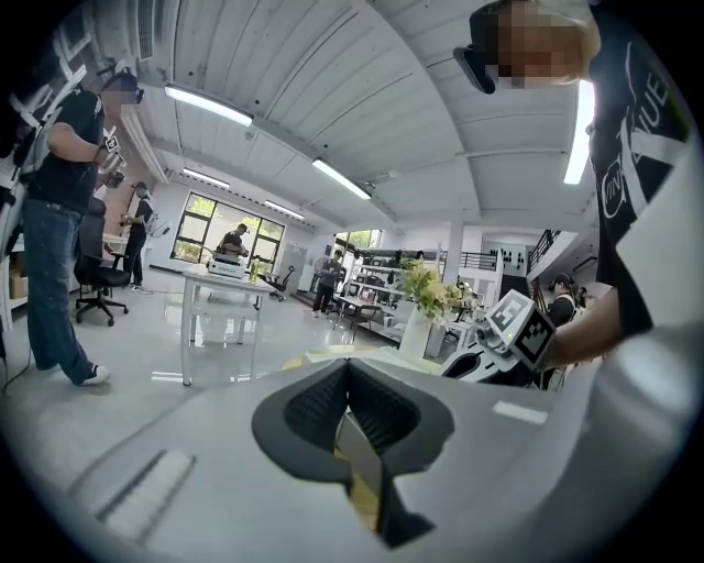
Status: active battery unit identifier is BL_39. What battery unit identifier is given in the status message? BL_39
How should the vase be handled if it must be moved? Grip the vase gently around its body and keep it upright so that its contents do not spill or become damaged.
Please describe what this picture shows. The picture is a fisheye view of a bright workshop with a glossy floor, where several people in dark shirts stand or work near tables, with a dark gripper in the foreground.
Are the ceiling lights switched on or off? Switched on
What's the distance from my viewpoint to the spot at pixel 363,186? 10.6 feet
